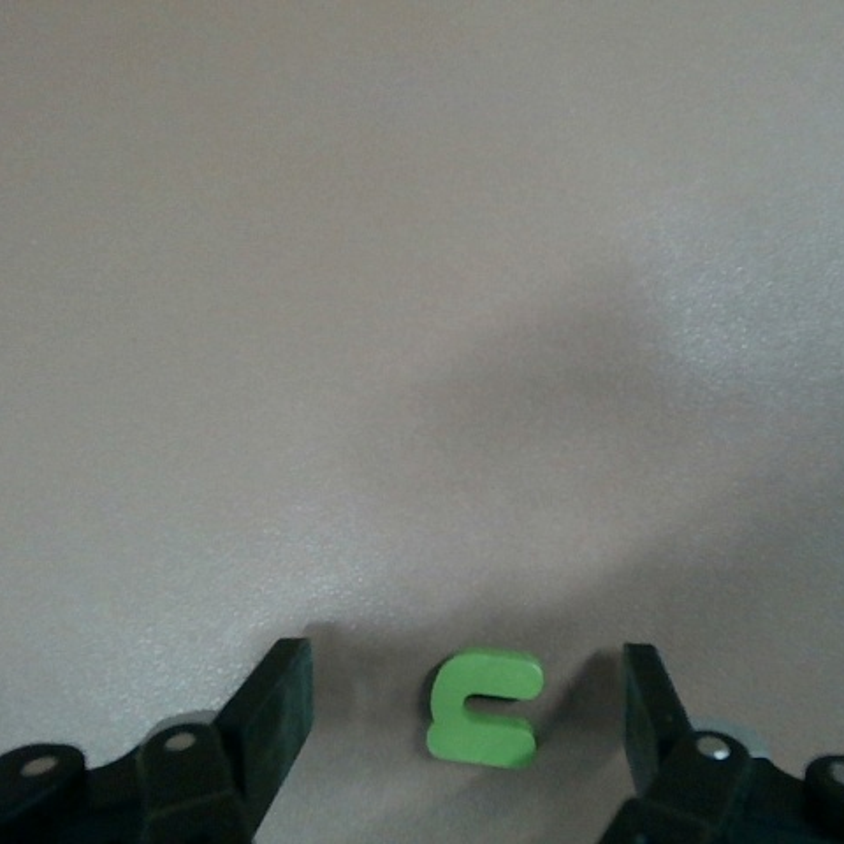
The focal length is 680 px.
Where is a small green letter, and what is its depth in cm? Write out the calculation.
Position in the image: (461, 734)
Endpoints: (478, 764), (491, 649)
Size in pixels = sqrt((491 - 478)^2 + (764 - 649)^2) = 116 px
True size: about 2.5 cm
Distance = focal length * true size / size in pixels = 680 * 2.5 / 116 = 14.7 cm
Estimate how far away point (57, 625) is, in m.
0.159
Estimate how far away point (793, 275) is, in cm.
17.2
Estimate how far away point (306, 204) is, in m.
0.174
